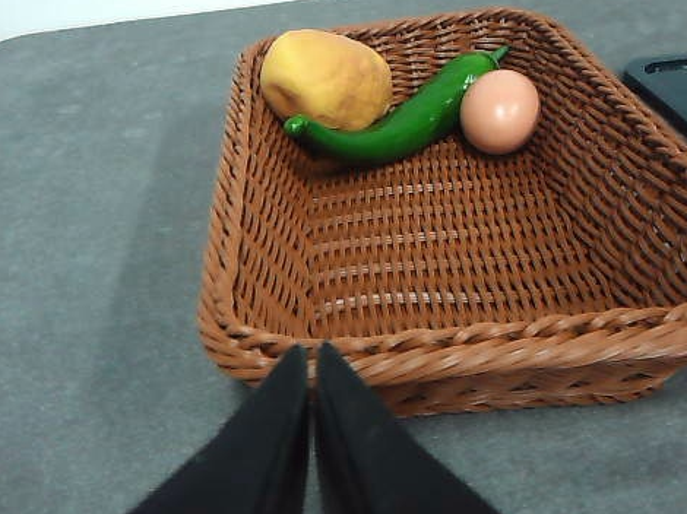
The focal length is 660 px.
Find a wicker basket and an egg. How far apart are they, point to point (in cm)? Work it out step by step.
Wicker basket: pixel (562, 272), depth ≈ 29.5 cm
Egg: pixel (500, 107), depth ≈ 35.7 cm
Difference in the image plane ≈ 8.3 cm
Depth difference = 35.7 - 29.5 = 6.2 cm
Distance = sqrt(difference in the image plane^2 + depth difference^2) = sqrt(8.3^2 + 6.2^2) = 10.4 cm
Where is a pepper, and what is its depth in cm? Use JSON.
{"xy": [429, 114], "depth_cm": 38.0}
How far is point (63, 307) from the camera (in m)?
0.32
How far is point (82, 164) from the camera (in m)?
0.44
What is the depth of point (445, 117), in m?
0.39
